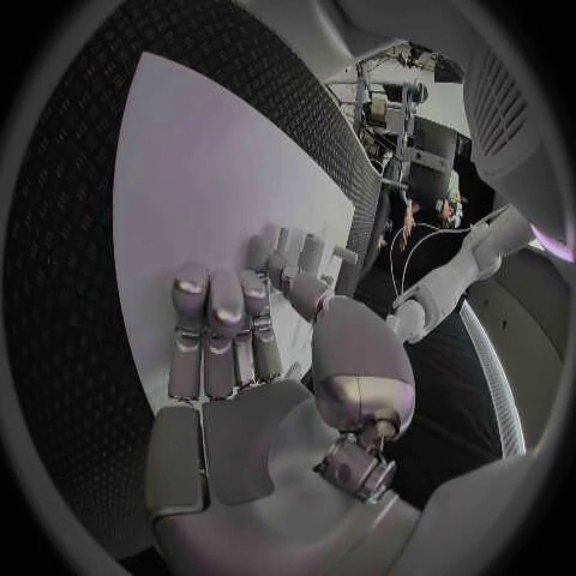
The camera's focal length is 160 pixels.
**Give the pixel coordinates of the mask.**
no mask in this image

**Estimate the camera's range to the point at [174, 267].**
3 inches

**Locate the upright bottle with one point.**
not in frame

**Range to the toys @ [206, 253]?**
toys not found

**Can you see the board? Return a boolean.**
true

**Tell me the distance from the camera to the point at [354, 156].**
10 inches

